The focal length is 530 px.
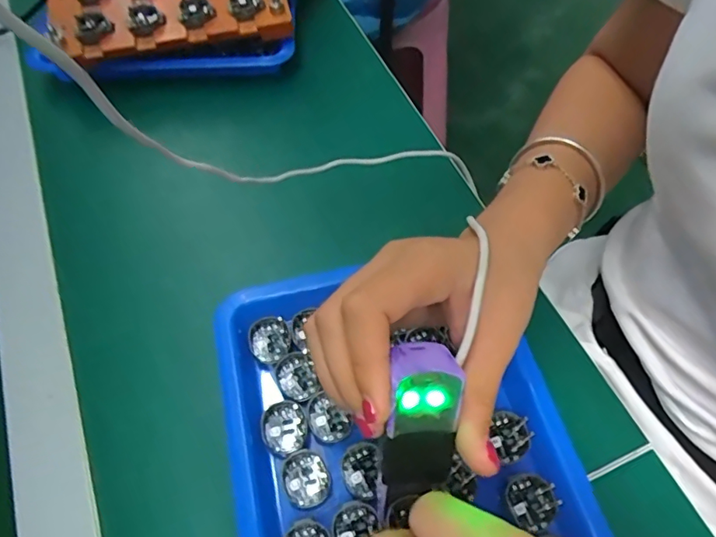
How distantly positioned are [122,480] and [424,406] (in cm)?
20.0

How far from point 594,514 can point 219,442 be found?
0.213 meters

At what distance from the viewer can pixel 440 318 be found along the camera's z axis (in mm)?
217

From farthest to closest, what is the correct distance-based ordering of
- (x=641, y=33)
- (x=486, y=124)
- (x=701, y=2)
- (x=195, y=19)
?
(x=486, y=124) > (x=195, y=19) > (x=641, y=33) > (x=701, y=2)

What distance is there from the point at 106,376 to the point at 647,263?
336mm

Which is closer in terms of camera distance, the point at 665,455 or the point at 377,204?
the point at 665,455

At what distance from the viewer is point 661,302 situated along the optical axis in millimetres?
280

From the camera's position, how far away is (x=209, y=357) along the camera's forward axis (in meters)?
0.361

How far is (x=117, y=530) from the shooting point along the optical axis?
0.283m

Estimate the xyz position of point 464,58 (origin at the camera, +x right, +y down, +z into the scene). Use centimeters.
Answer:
(37.5, -73.6, 186.1)

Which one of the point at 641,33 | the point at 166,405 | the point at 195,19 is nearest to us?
the point at 641,33

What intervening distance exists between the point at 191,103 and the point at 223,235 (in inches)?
4.86

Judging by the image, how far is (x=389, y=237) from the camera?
1.469ft

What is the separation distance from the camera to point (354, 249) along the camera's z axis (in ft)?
1.448

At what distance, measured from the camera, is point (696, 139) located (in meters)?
0.206

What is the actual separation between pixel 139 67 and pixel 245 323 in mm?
245

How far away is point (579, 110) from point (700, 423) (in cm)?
19.0

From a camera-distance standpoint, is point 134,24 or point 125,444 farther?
point 134,24

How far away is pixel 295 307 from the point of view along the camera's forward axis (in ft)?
1.065

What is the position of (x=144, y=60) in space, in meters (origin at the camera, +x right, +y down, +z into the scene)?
(-0.169, -0.165, 0.421)

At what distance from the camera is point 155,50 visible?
16.46 inches

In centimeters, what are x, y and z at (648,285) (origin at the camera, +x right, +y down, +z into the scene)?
(16.2, 1.0, 29.1)

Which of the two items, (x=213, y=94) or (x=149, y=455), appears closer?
(x=149, y=455)
